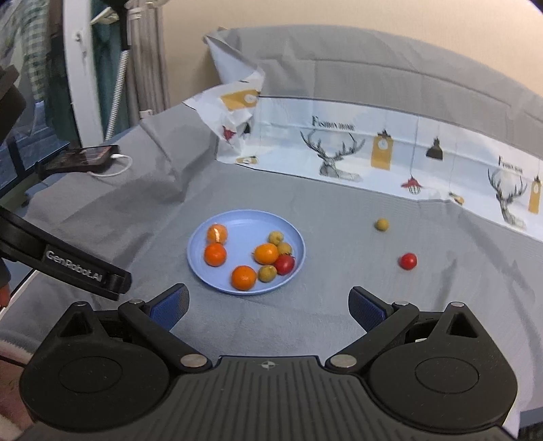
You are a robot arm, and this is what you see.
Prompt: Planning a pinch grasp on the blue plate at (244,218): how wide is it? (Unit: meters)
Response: around 0.194 m

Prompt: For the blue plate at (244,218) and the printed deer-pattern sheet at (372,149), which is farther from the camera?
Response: the printed deer-pattern sheet

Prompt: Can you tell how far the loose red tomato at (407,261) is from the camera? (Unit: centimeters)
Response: around 40.5 cm

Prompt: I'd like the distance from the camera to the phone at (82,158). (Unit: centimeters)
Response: around 36.1 cm

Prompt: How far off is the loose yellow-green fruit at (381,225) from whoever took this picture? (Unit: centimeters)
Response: around 48.8 cm

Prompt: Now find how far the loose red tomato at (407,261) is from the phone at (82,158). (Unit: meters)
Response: around 0.620 m

